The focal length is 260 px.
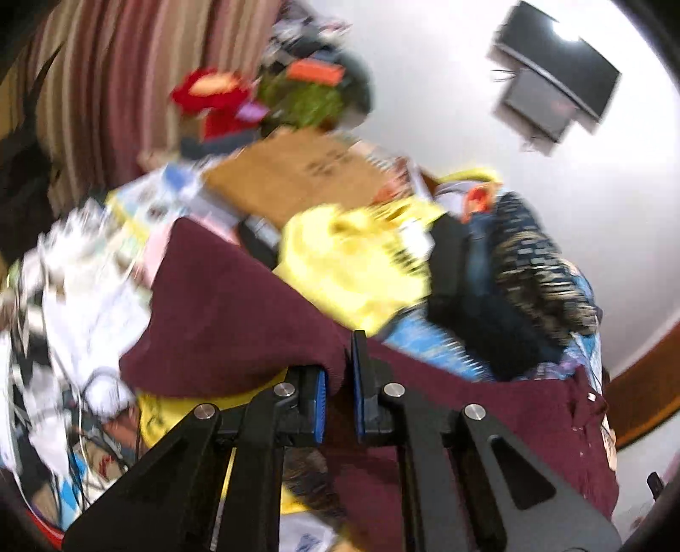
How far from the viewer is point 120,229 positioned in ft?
1.198

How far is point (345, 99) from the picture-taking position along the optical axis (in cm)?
131.6

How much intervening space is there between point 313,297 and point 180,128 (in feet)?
2.496

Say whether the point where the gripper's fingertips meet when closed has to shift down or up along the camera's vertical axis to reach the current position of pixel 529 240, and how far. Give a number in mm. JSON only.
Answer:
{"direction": "up", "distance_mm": 75}

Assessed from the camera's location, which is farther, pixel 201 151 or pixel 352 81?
pixel 352 81

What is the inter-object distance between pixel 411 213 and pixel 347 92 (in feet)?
4.133

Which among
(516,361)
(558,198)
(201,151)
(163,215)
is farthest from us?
(558,198)

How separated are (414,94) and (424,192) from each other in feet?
2.557

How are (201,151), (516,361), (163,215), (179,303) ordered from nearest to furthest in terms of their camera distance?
(179,303), (516,361), (163,215), (201,151)

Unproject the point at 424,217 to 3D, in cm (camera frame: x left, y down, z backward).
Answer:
(-17.8, -12.1, -53.1)

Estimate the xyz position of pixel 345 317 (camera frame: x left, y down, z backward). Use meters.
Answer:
(-0.005, 0.047, -0.280)

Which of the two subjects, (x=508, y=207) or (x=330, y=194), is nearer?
(x=508, y=207)

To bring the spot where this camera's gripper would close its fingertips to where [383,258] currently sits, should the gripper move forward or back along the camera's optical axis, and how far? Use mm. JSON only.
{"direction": "forward", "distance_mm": 223}

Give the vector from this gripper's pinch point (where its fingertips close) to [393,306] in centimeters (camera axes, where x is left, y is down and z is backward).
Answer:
(-6.5, 0.5, -18.3)

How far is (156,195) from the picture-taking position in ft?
1.443

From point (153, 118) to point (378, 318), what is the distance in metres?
1.184

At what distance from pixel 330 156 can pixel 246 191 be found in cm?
33.0

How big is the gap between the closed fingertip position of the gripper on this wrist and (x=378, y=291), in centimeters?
19.1

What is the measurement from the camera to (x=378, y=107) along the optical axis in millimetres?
1334

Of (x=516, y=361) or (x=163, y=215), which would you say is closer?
(x=516, y=361)

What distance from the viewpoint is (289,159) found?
57.4 centimetres

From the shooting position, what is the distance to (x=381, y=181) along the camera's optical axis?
2.351ft

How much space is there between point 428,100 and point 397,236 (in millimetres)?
1274

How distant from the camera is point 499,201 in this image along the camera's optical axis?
370 millimetres

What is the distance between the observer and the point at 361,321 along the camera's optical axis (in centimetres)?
28.4

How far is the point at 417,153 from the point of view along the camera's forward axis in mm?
1392

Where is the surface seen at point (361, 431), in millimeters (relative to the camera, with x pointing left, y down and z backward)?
(-6, 44, -63)
